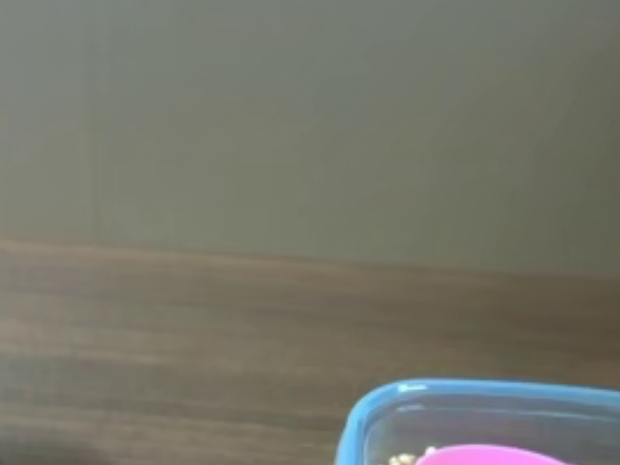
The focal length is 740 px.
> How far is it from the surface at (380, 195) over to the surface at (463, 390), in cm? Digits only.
30.0
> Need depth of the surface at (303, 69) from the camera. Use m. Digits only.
0.581
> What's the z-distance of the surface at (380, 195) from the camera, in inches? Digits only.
24.2
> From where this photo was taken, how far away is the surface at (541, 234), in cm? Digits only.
61.5
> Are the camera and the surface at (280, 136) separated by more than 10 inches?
yes
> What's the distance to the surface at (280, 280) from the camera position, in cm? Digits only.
59.8
